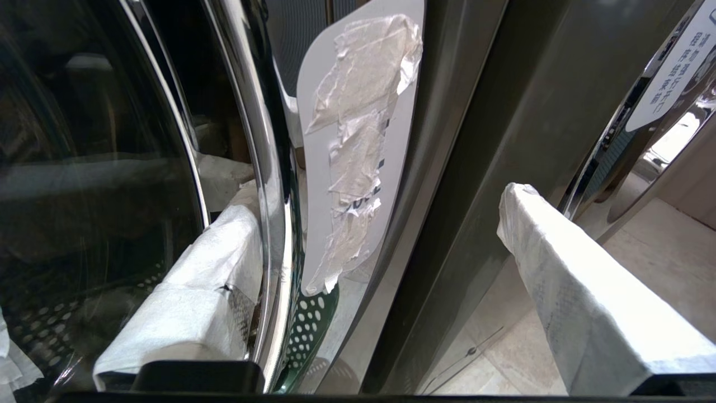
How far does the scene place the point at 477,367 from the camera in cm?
74.5
